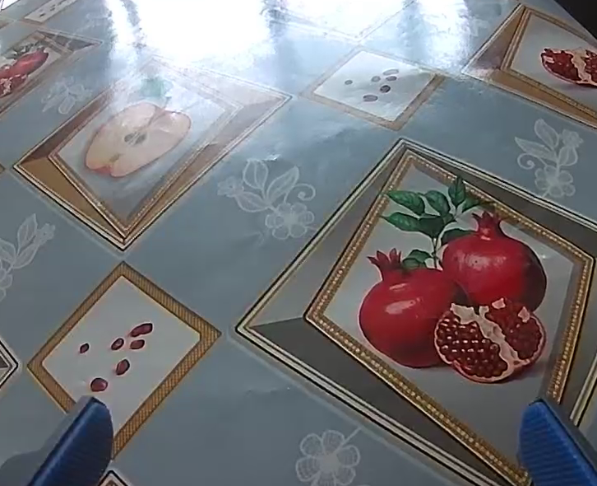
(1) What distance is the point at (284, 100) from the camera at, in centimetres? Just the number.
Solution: 29.4
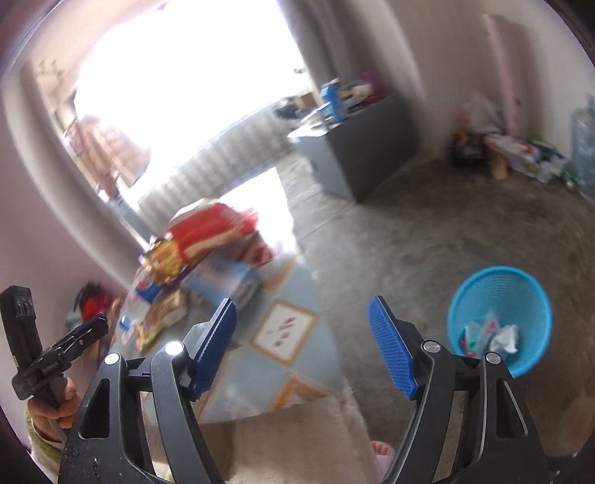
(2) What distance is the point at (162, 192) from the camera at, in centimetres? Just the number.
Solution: 215.2
